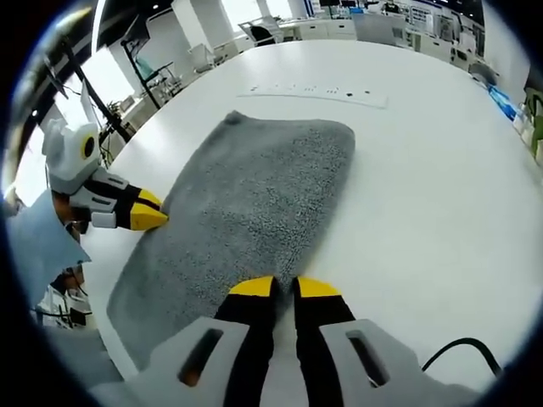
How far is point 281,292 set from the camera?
10.6 centimetres

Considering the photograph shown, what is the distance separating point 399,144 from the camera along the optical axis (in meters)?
0.16

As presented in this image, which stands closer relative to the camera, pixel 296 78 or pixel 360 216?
pixel 360 216

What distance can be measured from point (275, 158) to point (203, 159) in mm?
95

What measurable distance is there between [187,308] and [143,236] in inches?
4.50

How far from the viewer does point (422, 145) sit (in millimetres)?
152

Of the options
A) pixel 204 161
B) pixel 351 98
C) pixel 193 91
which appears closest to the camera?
pixel 204 161

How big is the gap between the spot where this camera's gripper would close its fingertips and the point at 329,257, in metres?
0.03

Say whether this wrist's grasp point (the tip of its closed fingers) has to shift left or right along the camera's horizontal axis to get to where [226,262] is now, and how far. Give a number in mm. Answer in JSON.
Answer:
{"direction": "left", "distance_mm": 51}

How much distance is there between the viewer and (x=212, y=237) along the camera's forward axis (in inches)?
5.47

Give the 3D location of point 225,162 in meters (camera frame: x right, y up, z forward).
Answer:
(-0.057, 0.036, 0.180)

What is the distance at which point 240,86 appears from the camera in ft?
1.20

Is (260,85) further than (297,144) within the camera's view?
Yes

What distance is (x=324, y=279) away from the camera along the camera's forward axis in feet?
0.38

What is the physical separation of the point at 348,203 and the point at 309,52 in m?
0.54

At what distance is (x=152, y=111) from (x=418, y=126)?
2.75 meters

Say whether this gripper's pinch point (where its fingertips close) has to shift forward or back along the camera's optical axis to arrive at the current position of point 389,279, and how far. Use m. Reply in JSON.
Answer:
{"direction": "back", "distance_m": 0.025}

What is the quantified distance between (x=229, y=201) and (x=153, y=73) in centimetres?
191.6

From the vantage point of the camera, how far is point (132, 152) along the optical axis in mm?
381

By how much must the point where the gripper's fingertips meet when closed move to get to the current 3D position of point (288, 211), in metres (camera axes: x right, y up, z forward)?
(-0.005, 0.045, 0.002)

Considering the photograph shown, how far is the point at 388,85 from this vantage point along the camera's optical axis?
0.23 metres

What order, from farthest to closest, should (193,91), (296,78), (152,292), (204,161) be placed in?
(193,91)
(296,78)
(204,161)
(152,292)

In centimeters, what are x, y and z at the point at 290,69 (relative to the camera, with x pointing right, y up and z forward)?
(2.6, 30.6, 35.3)

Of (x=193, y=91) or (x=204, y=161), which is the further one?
(x=193, y=91)

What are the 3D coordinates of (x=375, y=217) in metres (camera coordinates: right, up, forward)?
(0.077, -0.017, 0.130)

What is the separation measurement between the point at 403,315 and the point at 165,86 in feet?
8.54

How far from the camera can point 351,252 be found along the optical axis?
4.81 inches
